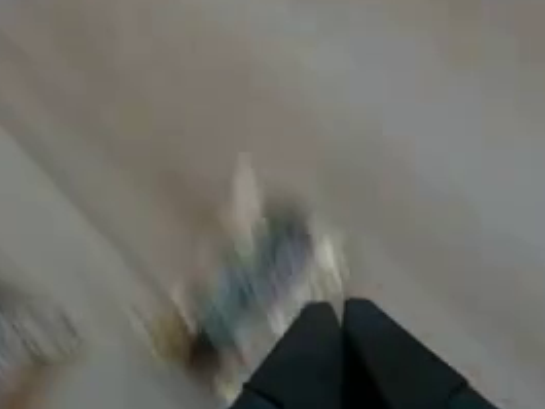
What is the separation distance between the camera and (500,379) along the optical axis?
0.479 feet

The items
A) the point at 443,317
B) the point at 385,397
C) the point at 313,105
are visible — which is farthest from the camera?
the point at 313,105

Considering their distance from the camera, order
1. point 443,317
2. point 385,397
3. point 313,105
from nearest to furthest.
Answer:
point 385,397 < point 443,317 < point 313,105

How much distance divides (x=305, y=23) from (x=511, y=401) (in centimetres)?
10.9

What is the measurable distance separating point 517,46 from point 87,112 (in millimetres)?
115

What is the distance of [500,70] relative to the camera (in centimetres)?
17.5

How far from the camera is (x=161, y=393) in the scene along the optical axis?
149mm

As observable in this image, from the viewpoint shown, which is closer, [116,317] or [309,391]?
[309,391]

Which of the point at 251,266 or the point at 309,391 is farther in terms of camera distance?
the point at 251,266

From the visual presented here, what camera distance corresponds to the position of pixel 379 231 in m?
0.161

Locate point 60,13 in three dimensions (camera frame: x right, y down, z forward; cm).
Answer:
(-6.1, -5.5, 19.1)

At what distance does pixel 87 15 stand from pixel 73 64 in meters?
0.017

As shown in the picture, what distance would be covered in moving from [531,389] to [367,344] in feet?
0.251

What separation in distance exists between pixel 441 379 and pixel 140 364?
92 mm

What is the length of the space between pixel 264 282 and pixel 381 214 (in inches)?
1.29

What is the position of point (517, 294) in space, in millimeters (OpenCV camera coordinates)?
(55, 21, 153)

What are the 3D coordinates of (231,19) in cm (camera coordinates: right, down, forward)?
(-1.2, -5.1, 18.7)

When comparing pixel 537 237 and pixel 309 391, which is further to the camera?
pixel 537 237

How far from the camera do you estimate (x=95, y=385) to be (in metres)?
0.151

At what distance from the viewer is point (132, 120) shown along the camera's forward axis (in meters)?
0.176

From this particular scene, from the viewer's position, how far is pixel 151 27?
187 mm

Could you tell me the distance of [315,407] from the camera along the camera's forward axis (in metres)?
0.069

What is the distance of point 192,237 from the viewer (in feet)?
0.535
